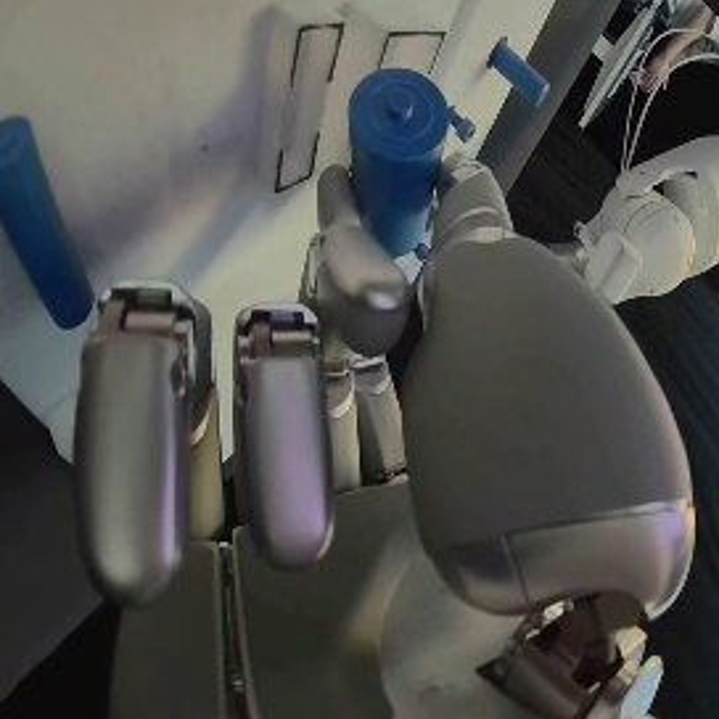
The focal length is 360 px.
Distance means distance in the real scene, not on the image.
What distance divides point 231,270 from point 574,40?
486mm

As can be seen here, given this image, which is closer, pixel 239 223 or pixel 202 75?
pixel 202 75

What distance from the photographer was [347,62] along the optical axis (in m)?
0.10

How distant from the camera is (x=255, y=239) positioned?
157 mm

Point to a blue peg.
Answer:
(35,220)

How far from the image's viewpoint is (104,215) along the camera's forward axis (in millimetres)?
89

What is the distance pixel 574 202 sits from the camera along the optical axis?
5.155ft

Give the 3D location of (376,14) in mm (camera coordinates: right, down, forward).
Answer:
(3, -105, 109)

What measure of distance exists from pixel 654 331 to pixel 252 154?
6.592 feet

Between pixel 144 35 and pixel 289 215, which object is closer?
pixel 144 35

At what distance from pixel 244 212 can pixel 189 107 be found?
0.05m

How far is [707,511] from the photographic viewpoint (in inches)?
43.88

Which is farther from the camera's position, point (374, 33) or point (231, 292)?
point (231, 292)

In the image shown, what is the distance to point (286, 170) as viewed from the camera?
0.12 m

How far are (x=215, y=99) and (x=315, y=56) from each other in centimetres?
3.3

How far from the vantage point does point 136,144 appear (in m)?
0.08

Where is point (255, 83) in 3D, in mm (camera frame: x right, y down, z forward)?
(-36, -69, 98)

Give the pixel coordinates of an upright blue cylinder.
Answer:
(400,159)

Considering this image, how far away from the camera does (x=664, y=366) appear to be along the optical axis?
1346mm
